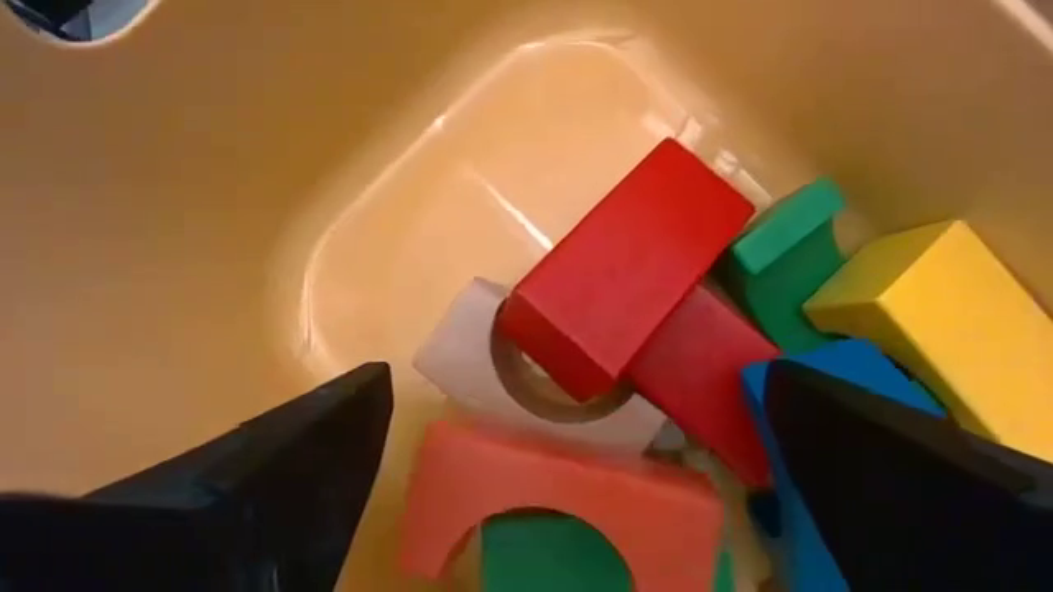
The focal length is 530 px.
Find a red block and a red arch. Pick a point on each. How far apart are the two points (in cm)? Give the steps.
Red block: at (589, 303), depth ≈ 11.3 cm
Red arch: at (487, 471), depth ≈ 11.2 cm
Offset in the image plane ≈ 4.1 cm
Depth offset = 11.3 - 11.2 = 0.1 cm
Total distance = √(offset in the image plane² + depth offset²) = √(4.1² + 0.1²) = 4.1 cm
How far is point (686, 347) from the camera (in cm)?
12.6
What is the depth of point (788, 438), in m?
0.105
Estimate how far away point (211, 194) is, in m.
0.130
